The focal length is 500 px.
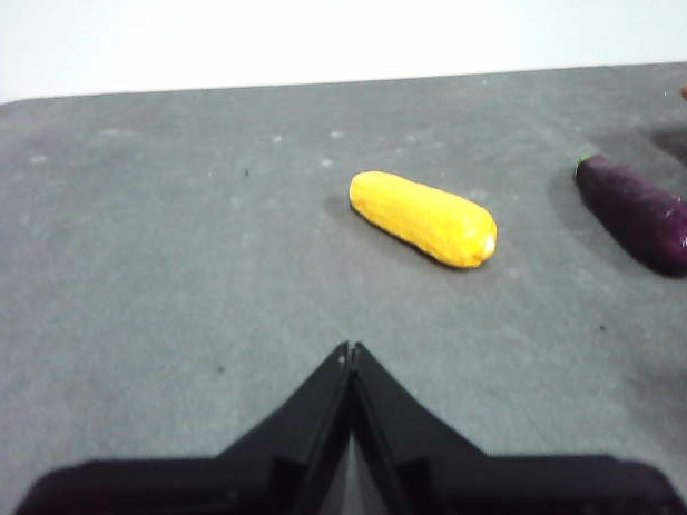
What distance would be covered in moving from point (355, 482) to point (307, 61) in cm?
59.2

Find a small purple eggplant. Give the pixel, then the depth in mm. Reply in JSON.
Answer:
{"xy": [641, 213], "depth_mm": 344}

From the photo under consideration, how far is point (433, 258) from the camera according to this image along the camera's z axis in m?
0.356

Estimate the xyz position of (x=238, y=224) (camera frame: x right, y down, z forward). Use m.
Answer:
(-0.082, -0.026, 0.398)

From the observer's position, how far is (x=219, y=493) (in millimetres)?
53

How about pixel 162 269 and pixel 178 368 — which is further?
pixel 162 269

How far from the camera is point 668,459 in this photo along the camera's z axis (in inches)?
8.76

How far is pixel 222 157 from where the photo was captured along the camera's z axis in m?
0.502

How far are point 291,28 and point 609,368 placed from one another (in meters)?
0.572

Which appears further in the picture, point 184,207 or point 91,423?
point 184,207

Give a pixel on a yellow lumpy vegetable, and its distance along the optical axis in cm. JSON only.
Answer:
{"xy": [422, 218], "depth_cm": 34.6}

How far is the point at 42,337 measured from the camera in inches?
11.79

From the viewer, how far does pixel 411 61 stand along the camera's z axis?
0.701 metres

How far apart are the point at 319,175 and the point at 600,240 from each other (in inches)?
9.43

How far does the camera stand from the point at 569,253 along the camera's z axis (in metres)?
0.356

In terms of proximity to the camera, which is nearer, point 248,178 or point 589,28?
point 248,178

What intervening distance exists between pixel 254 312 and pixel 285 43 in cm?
47.9

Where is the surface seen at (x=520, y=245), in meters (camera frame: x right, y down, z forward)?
(0.128, -0.009, 0.366)

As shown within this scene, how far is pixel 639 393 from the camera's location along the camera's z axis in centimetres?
25.3
